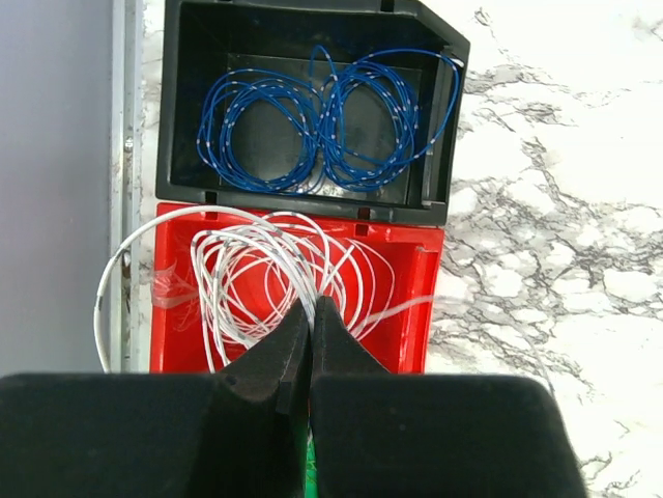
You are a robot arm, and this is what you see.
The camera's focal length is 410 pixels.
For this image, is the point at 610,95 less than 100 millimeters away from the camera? no
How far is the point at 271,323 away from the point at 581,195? Straight line: 251 millimeters.
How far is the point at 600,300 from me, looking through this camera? Estimated at 306 millimeters.
